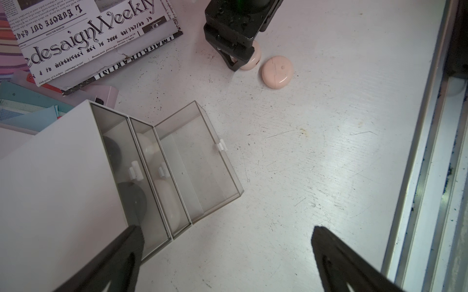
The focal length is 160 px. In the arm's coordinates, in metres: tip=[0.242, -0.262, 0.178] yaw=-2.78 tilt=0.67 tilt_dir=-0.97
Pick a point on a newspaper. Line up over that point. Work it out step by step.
Newspaper: at (65, 31)
Going straight down, the gripper lands at: (254, 197)
Offset right in the image: about -0.302 m
Offset up in the image: about 0.256 m
Image right, in the arm's axes = (cos(yaw), sin(yaw)) = (cos(-2.78), sin(-2.78)) = (-0.935, -0.354)
Image up, in the arm's axes = (-sin(yaw), cos(yaw)) = (0.354, -0.935)
Move = offset right * image right + offset up * image up = -0.302 * (-0.935, -0.354) + 0.256 * (0.354, -0.935) = (0.373, -0.132) m
New position = tip + move = (0.242, -0.262) + (0.373, -0.132) = (0.615, -0.394) m
Length of the move = sqrt(0.373^2 + (-0.132)^2) = 0.396 m
Already lined up (within 0.02 m)? 0.396 >= 0.02, so no
